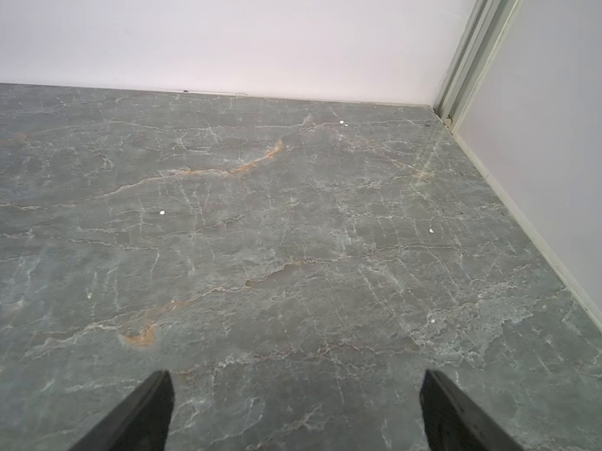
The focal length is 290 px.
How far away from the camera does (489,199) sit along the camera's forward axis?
293mm

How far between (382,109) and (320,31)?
0.120 metres

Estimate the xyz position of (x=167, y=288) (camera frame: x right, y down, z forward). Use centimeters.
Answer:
(-9.0, 3.9, 19.4)

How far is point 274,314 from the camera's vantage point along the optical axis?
0.190m

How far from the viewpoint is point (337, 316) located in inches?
7.61

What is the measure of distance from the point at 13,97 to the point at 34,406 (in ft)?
1.185

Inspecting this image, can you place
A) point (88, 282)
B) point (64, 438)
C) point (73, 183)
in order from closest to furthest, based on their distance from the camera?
point (64, 438), point (88, 282), point (73, 183)

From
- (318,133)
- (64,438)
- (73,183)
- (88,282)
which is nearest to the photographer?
(64,438)

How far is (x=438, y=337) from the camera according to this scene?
0.625 ft

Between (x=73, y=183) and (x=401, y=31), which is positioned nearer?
(x=73, y=183)

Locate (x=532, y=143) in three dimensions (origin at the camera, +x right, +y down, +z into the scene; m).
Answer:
(0.235, -0.078, 0.303)

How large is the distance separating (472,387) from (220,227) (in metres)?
0.195

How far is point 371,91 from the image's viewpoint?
1.343 ft

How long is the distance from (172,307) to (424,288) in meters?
0.174

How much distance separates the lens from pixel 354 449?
0.482 ft

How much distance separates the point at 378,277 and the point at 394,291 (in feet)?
0.047

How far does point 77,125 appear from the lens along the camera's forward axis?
12.18 inches

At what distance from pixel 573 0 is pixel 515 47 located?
54mm

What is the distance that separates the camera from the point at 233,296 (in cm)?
19.5

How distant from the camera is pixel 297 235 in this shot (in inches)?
9.29

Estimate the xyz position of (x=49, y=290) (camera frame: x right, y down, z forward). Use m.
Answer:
(-0.163, 0.039, 0.185)

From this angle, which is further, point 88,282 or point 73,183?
point 73,183
